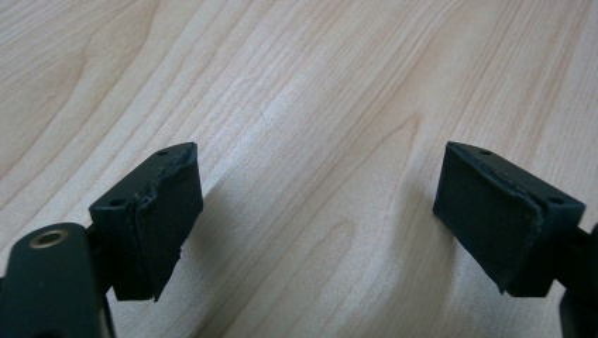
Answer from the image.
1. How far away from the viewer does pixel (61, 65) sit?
12.4 cm
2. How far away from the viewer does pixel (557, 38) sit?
13.5 cm
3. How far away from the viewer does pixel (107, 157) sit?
10.8 cm
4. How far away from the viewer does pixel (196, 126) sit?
11.4 cm
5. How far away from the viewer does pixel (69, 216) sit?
9.9 cm
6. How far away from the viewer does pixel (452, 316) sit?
8.8 cm
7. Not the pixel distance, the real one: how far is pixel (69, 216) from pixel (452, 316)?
12.3 cm
